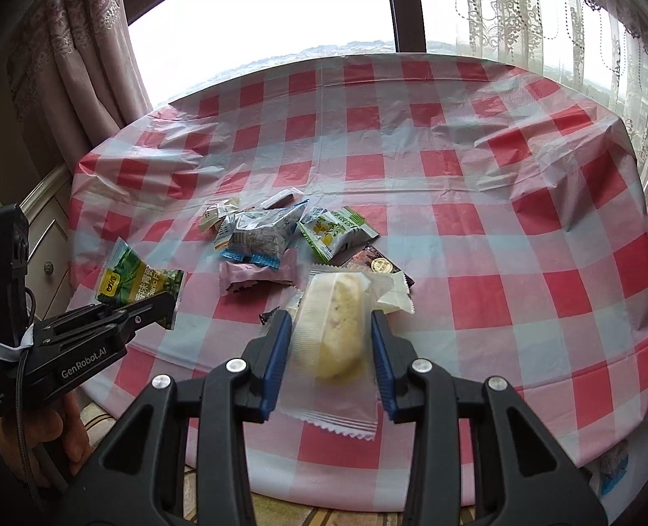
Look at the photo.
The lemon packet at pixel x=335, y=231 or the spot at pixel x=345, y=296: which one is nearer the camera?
spot at pixel x=345, y=296
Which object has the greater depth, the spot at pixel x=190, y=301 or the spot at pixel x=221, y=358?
spot at pixel x=190, y=301
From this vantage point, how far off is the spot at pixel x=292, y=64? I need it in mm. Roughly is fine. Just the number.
420
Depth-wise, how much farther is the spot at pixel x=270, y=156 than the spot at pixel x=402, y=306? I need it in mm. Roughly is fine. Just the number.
260
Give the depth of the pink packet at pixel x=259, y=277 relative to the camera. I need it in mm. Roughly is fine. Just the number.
240
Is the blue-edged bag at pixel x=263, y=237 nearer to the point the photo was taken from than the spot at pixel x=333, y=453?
No.
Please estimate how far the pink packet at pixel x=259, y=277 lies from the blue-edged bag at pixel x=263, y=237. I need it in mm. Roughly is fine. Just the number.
41
